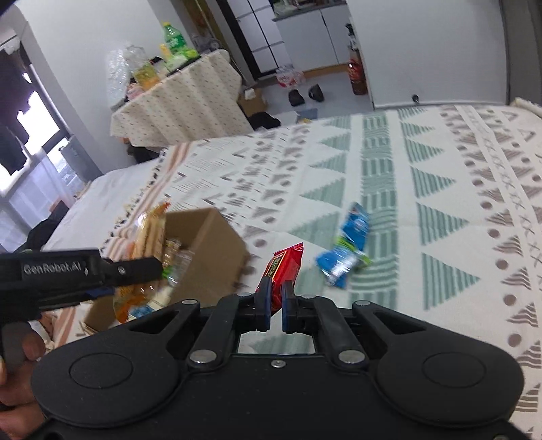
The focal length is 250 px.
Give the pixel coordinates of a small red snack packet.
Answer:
[283,267]

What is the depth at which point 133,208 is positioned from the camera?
65.7 cm

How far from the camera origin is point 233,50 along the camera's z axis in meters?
2.744

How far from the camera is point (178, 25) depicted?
1317 millimetres

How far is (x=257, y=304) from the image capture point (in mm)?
97

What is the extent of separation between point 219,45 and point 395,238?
329.9cm

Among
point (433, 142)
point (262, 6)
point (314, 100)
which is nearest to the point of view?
point (433, 142)

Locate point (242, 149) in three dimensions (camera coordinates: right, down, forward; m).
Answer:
(-0.092, -0.187, 0.629)

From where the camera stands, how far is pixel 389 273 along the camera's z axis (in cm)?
25.9

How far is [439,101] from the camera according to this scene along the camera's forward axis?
1163 millimetres

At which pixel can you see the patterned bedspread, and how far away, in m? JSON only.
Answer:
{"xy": [423, 190], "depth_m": 0.321}

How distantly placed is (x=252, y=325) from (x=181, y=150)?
31.05 inches

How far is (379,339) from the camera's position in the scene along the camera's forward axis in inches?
2.50

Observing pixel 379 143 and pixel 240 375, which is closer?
pixel 240 375

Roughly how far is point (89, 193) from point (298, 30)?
2371 millimetres

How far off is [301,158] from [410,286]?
1.098 feet

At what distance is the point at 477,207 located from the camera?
0.262m

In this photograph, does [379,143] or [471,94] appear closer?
[379,143]

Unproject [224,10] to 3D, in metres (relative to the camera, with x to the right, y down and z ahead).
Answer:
(-0.689, -2.686, 2.302)

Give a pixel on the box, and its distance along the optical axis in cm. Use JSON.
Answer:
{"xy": [207, 257], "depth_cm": 26.6}

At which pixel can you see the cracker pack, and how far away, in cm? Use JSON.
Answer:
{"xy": [146, 244], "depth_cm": 18.0}
